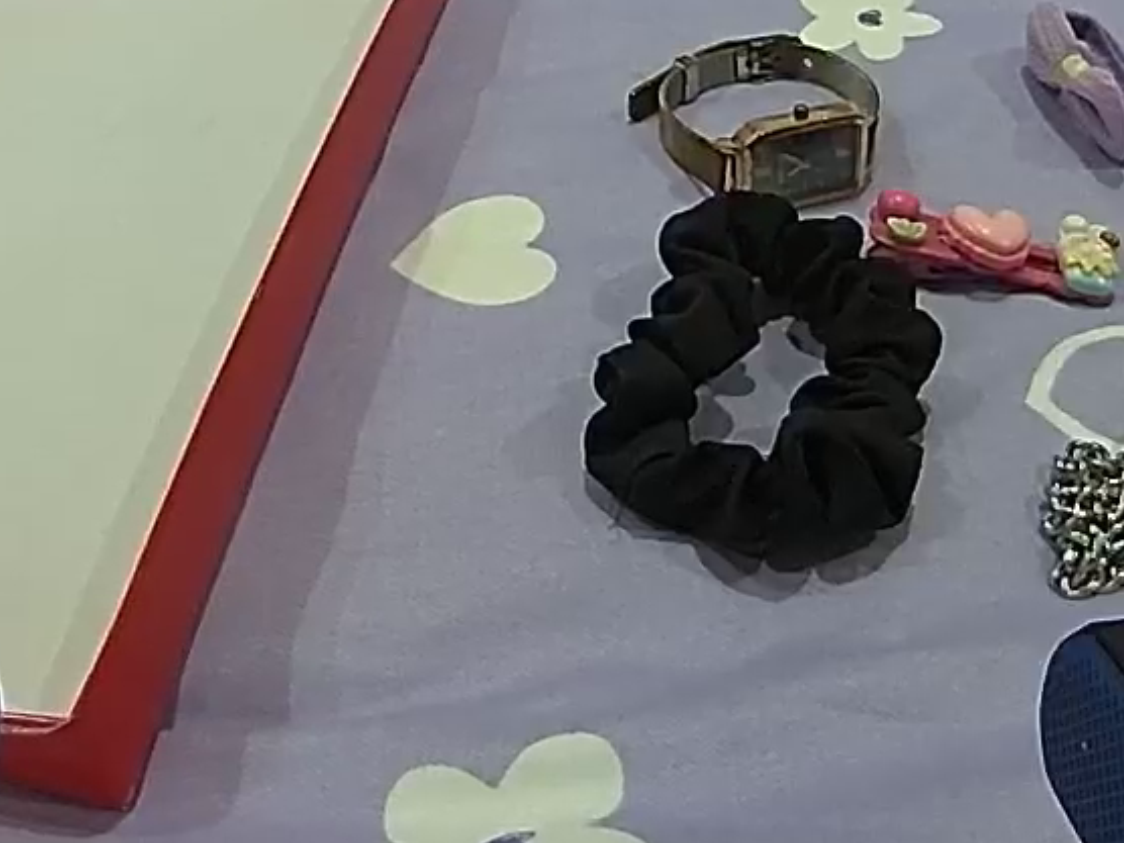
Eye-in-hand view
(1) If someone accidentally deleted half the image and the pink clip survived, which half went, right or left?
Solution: left
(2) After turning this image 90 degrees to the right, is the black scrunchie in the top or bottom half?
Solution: bottom
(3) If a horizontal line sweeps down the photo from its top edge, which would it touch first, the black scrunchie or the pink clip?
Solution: the pink clip
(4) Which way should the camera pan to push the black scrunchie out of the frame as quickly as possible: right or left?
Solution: left
